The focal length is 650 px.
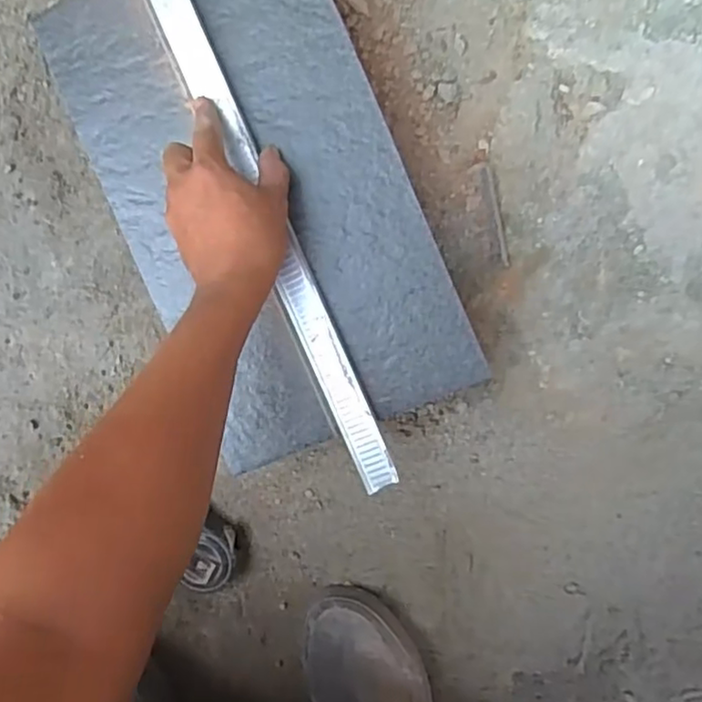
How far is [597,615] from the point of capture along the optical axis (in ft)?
1.982

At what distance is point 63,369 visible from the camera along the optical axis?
0.618m

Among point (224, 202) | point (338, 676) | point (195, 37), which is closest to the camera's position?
point (224, 202)

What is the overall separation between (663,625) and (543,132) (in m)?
0.435

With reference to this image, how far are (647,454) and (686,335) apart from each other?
0.100 meters

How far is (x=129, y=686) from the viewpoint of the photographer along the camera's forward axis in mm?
278

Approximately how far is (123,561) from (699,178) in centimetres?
49.2

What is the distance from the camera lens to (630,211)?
1.777 ft

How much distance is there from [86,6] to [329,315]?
0.309 metres

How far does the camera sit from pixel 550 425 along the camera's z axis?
57.6 centimetres

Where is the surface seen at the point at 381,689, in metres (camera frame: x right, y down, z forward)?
(0.023, 0.301, 0.580)

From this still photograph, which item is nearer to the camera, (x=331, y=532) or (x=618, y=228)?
(x=618, y=228)

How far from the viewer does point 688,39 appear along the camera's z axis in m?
0.510

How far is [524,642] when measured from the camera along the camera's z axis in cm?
61.7

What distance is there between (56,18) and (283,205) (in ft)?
0.837

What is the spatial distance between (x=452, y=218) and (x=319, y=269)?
5.48 inches

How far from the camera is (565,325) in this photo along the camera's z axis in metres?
0.568

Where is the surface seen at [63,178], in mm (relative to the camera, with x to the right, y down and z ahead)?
(-284, -170, 602)

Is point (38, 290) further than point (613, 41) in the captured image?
Yes

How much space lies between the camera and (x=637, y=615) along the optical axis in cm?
60.4

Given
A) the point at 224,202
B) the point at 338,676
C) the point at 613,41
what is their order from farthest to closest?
the point at 338,676 → the point at 613,41 → the point at 224,202

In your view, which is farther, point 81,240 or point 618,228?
point 81,240

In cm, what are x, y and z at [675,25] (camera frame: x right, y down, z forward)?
(23.1, -23.6, 50.9)
